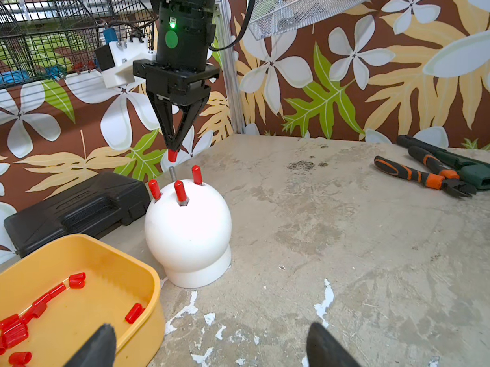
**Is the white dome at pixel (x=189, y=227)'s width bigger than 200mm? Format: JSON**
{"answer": false}

